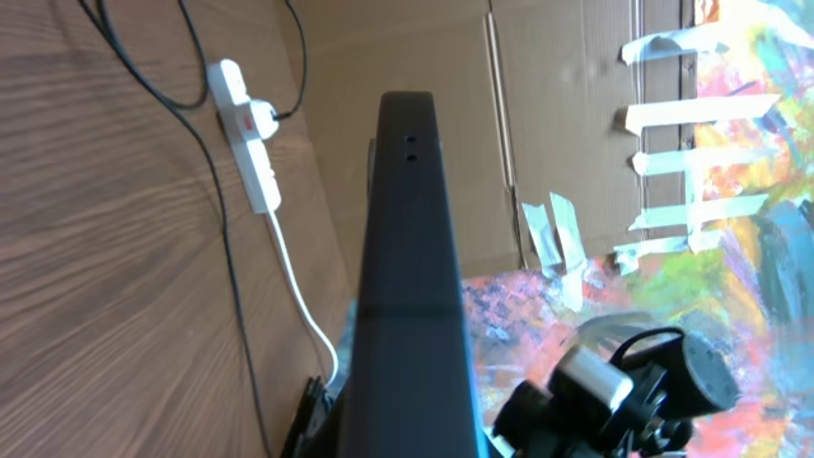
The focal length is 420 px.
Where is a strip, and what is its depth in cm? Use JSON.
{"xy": [710, 108], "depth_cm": 91.9}
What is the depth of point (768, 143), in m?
0.94
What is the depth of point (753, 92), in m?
0.91
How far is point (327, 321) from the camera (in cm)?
82.1
